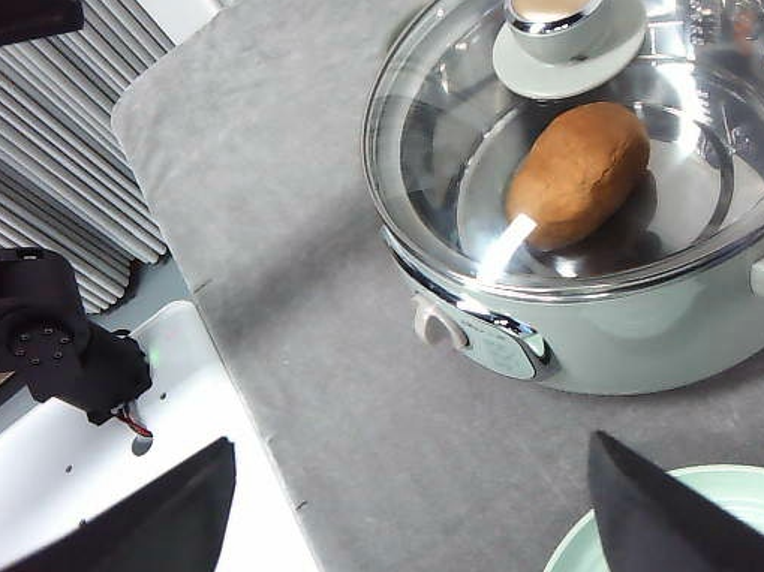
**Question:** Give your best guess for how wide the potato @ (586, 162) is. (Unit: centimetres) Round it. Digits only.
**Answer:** 8

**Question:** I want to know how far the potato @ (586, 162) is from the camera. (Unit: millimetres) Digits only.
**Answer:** 359

